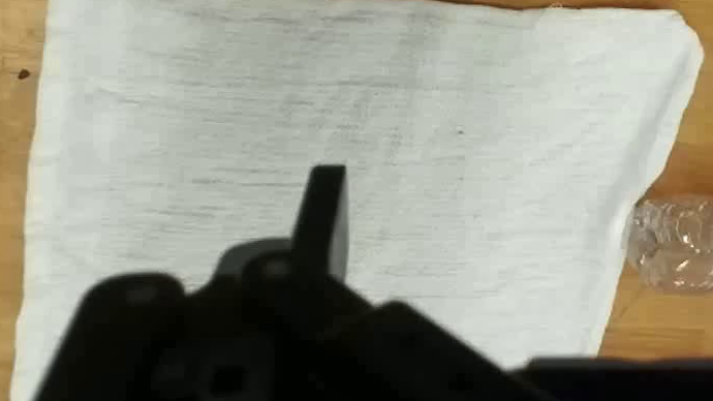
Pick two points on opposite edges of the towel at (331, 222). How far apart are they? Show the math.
True size ≈ 38.9 cm
Edges: (26, 197), (625, 248)
Size in the image = √((625 − 26)² + (248 − 197)²) = 601 px
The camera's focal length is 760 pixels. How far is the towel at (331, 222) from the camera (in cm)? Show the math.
Depth = focal length × true size ÷ size in the image = 760 × 38.9 ÷ 601 = 49.2 cm
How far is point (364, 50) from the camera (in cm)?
44.6
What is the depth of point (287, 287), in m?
0.110
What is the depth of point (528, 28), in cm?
46.4
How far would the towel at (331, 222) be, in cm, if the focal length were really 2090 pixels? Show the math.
Depth = focal length × true size ÷ size in the image = 2090 × 38.9 ÷ 601 = 135.3 cm
